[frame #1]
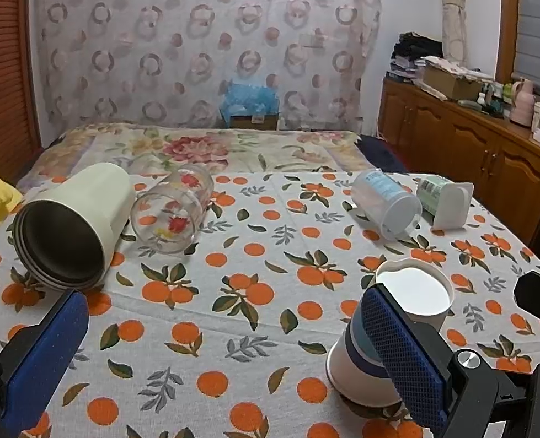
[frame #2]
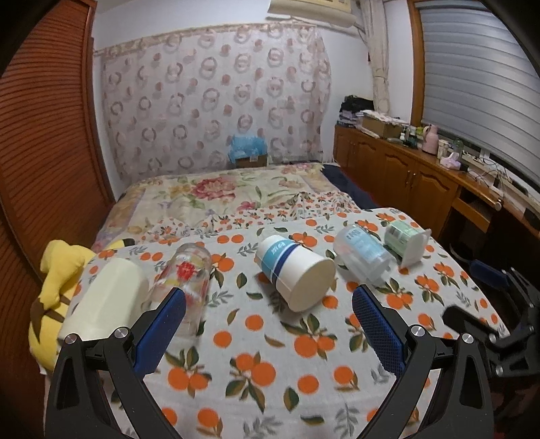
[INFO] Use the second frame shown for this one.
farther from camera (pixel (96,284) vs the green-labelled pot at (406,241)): green-labelled pot at (406,241)
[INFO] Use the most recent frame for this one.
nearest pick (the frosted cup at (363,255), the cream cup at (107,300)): cream cup
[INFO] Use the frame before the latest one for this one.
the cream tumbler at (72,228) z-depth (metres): 0.30
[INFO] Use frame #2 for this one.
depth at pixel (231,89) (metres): 1.63
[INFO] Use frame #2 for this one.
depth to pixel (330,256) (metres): 0.31
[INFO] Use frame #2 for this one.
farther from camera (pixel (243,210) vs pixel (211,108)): pixel (211,108)
